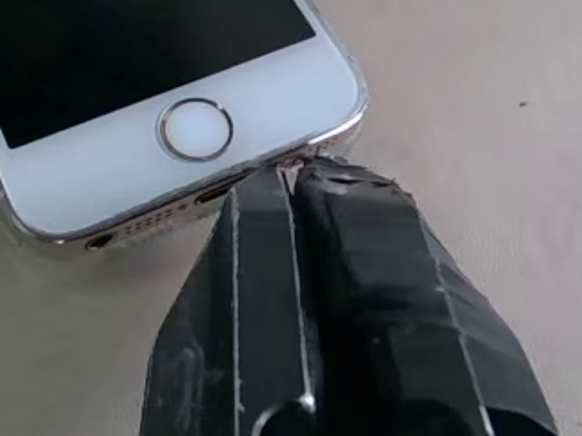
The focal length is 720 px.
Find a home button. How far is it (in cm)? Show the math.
Location: (197, 129)
Endpoints: (159, 129), (233, 129)
Apparent size = 233 - 159 = 74 px
Real size ≈ 1.1 cm
Distance = focal length · real size / apparent size = 720 · 1.1 / 74 = 10.7 cm
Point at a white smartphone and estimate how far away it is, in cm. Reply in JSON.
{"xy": [140, 49], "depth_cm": 11.4}
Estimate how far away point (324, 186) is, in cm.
8.3
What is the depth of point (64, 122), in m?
0.107
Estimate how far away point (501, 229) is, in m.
0.122
